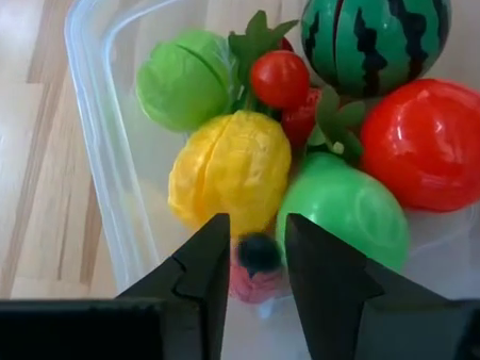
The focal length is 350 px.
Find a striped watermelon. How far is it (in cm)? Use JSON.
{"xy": [376, 30], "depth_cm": 13.2}
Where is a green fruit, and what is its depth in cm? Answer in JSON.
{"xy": [347, 211], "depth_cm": 11.5}
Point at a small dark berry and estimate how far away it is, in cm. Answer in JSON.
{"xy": [259, 252], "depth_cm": 11.9}
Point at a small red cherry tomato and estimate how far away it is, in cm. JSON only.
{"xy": [280, 78], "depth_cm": 13.7}
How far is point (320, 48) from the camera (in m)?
0.15
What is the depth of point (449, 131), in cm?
12.1
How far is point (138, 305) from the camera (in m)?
0.03
